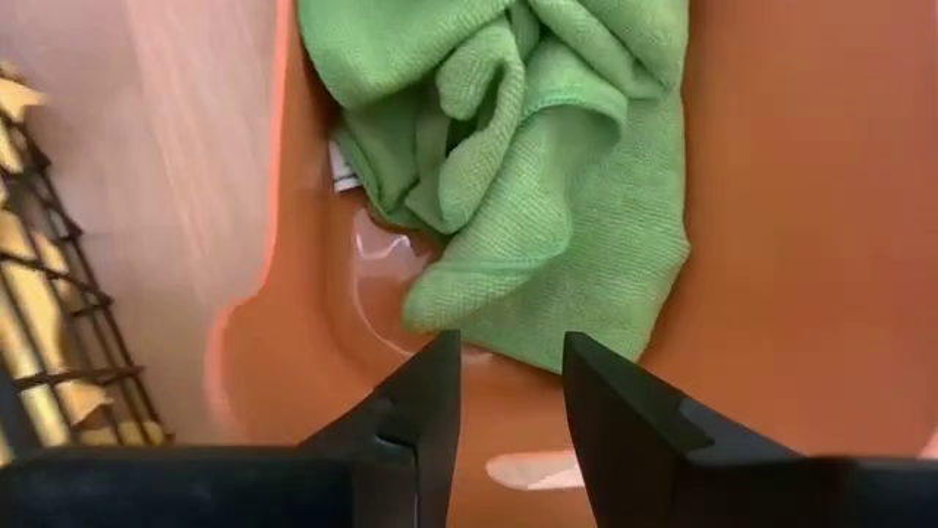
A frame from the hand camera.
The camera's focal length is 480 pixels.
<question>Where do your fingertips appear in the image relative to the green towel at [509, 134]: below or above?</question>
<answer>Below.</answer>
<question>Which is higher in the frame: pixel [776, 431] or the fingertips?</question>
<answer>The fingertips.</answer>
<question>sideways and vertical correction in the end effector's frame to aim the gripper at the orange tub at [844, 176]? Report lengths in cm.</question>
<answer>right by 11.2, then up by 2.9</answer>
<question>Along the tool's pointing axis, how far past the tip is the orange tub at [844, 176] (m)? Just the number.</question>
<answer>0.060</answer>
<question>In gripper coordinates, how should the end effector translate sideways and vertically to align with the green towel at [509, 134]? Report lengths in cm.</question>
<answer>right by 0.1, then up by 4.2</answer>
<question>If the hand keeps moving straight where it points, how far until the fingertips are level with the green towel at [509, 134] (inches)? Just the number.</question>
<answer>2.3</answer>
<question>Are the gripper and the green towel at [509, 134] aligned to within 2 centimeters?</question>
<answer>No.</answer>
